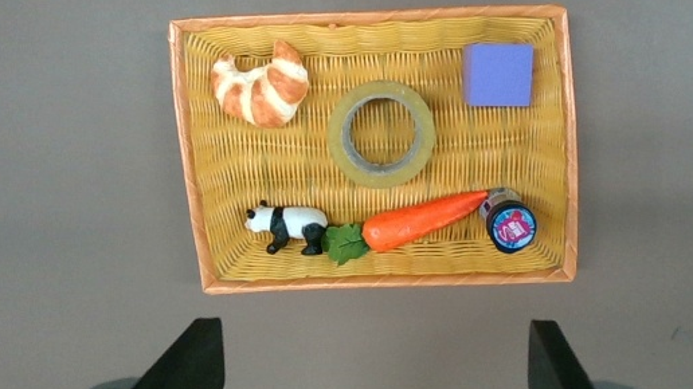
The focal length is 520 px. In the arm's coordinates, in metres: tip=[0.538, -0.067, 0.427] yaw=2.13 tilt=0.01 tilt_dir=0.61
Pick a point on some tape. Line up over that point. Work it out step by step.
Tape: pixel (370, 175)
Spot straight below the gripper: (399, 178)
Error right in the image ≈ -0.030 m
Error up in the image ≈ 0.005 m
Image right, in the arm's axes = (cos(yaw), sin(yaw)) = (cos(2.13), sin(2.13)) = (-0.531, 0.848)
Image up, in the arm's axes = (-sin(yaw), cos(yaw)) = (-0.848, -0.531)
Move = error right × image right + error up × image up = -0.030 × (-0.531, 0.848) + 0.005 × (-0.848, -0.531) = (0.012, -0.028) m
Goal = tip + move = (0.538, -0.067) + (0.012, -0.028) = (0.550, -0.095) m
Distance to move = √(0.012² + (-0.028)²) = 0.030 m
Already lined up (within 0.02 m)? 0.030 ≥ 0.02, so no
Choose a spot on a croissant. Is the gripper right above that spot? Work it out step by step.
Croissant: pixel (262, 95)
Spot straight below the gripper: (399, 178)
Error right in the image ≈ -0.137 m
Error up in the image ≈ 0.088 m
Image right, in the arm's axes = (cos(yaw), sin(yaw)) = (cos(2.13), sin(2.13)) = (-0.531, 0.848)
Image up, in the arm's axes = (-sin(yaw), cos(yaw)) = (-0.848, -0.531)
Move = error right × image right + error up × image up = -0.137 × (-0.531, 0.848) + 0.088 × (-0.848, -0.531) = (-0.002, -0.163) m
Goal = tip + move = (0.538, -0.067) + (-0.002, -0.163) = (0.536, -0.230) m
Distance to move = √((-0.002)² + (-0.163)²) = 0.163 m
Lined up (within 0.02 m)? 0.163 ≥ 0.02, so no
